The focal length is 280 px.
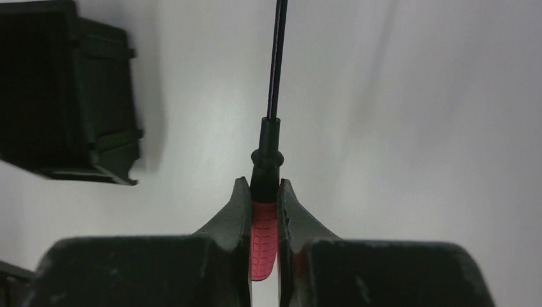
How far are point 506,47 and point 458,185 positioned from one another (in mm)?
132

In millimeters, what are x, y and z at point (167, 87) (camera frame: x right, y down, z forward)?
(-115, -74, 308)

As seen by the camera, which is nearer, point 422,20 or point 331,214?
point 422,20

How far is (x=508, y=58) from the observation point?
9.65 inches

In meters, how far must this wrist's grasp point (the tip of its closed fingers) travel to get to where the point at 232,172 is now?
0.174

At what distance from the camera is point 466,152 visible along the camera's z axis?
0.269m

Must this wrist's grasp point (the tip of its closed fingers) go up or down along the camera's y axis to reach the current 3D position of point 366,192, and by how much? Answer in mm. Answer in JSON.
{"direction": "down", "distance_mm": 24}

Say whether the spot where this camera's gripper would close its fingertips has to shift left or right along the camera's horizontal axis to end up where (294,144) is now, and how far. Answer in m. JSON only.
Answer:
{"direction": "right", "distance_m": 0.028}

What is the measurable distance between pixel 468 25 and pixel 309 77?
0.482 feet

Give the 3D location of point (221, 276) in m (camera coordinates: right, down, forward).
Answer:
(-0.007, 0.018, 0.040)

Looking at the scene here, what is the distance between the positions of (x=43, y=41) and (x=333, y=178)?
350 mm

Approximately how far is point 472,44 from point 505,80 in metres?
0.045

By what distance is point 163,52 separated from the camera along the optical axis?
0.981ft

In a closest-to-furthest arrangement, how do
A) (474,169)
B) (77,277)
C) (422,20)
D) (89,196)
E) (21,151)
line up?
(77,277) → (422,20) → (474,169) → (21,151) → (89,196)

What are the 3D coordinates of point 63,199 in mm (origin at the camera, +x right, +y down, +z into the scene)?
(-280, 61, 372)

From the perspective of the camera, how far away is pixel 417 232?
0.972ft

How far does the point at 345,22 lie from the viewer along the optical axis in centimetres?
26.1

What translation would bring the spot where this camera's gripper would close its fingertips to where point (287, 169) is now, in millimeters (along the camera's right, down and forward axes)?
(22, -1, 156)

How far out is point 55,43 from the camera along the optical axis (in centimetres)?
23.6

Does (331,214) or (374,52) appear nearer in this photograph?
(374,52)

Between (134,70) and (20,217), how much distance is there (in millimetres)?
287

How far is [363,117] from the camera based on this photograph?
27.9 centimetres

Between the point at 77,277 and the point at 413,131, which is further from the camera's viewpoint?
the point at 413,131

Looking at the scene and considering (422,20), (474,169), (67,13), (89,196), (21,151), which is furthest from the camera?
(89,196)

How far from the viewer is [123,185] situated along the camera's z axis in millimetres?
350

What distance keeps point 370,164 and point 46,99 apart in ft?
1.210

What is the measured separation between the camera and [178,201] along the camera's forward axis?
0.340m
